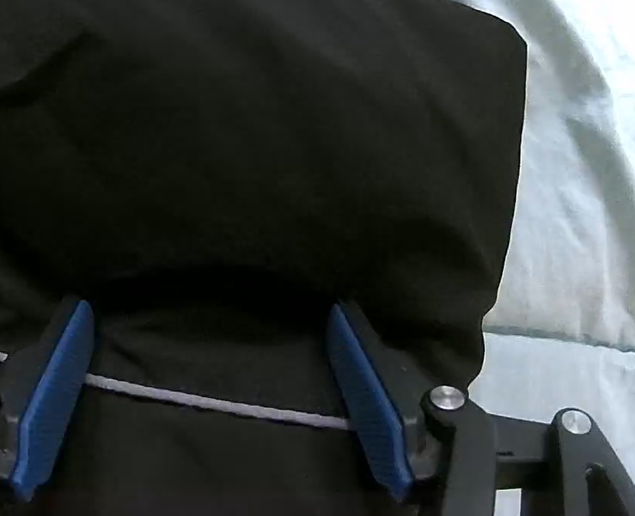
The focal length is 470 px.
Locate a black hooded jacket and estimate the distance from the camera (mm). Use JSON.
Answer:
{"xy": [97, 99], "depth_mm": 83}

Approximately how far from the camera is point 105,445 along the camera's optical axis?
0.293 feet

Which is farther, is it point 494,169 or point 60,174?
point 494,169

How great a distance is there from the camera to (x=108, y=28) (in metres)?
0.079

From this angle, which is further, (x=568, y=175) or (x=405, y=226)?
(x=568, y=175)

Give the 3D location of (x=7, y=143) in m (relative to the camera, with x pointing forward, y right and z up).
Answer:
(0.080, -0.064, 0.023)

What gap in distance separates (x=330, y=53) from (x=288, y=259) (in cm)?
4.6

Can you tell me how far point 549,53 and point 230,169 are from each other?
0.459 ft

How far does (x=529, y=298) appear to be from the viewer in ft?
0.495

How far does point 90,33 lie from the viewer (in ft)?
0.256

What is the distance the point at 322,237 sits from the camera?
103mm

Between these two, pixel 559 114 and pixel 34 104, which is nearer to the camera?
pixel 34 104

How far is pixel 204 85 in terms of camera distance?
0.087m

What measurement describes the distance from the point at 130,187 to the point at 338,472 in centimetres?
7.8

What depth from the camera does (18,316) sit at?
0.092 metres

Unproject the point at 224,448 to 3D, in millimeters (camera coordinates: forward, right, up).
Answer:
(96, -18, -42)

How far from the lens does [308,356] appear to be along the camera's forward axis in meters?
0.111

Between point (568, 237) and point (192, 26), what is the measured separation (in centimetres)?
14.1
